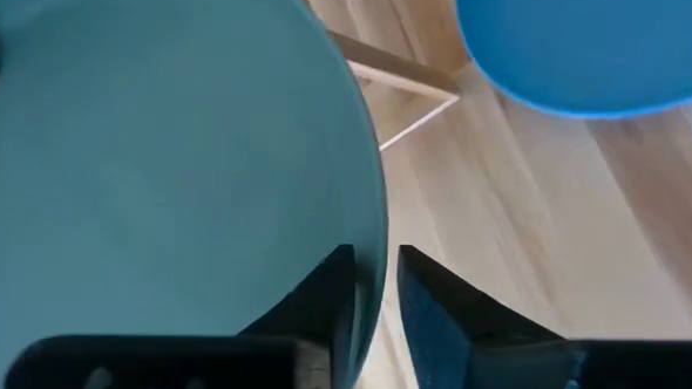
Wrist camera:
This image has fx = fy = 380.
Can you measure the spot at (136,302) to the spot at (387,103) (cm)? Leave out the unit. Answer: 28.0
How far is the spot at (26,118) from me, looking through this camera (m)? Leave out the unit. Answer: 0.137
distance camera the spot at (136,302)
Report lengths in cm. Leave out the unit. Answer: 13.3
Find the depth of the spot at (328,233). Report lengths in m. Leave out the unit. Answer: 0.109
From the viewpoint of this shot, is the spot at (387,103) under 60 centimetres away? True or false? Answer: true
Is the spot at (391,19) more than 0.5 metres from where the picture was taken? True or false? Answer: false
